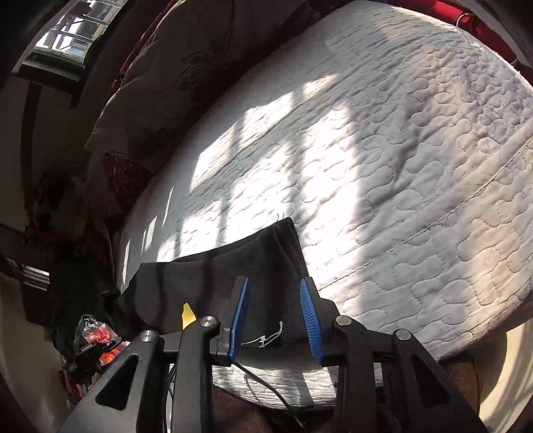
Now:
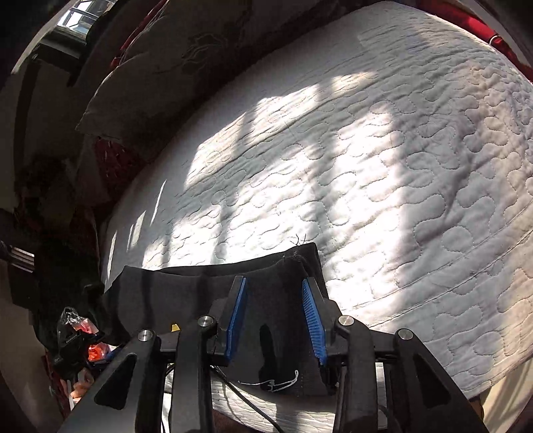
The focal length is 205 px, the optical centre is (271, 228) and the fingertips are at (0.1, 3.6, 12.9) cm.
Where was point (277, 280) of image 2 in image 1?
[264, 252]
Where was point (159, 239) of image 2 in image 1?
[170, 236]
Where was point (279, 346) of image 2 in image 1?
[266, 307]
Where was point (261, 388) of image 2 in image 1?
[255, 345]
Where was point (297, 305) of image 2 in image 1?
[279, 271]
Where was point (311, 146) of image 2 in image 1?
[287, 144]
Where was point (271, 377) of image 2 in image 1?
[263, 334]
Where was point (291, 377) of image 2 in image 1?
[277, 329]
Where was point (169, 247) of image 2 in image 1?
[180, 242]
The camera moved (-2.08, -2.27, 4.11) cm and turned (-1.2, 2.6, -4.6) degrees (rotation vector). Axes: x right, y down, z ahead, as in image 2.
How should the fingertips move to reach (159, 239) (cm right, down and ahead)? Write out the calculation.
Same point in image 1: (170, 236)
Lens distortion: too large to triangulate
Depth by eye ≈ 27.0 cm
Right of the camera ≈ -16.7 cm
Down from the camera ≈ 1.7 cm
From the fingertips = (right, down, depth) − fingertips = (-16.7, 1.7, 27.0) − (0.1, 3.6, 12.9) = (-16.8, -1.9, 14.1) cm
Between the fingers? no
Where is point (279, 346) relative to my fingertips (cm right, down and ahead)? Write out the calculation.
Same point in image 1: (266, 307)
Lens distortion: too large to triangulate
Depth by eye ≈ 12.6 cm
Right of the camera ≈ 0.6 cm
Down from the camera ≈ 8.3 cm
From the fingertips = (right, down, depth) − fingertips = (0.6, 8.3, 12.6) − (0.1, 3.6, 12.9) = (0.5, 4.7, -0.3) cm
Between the fingers? no
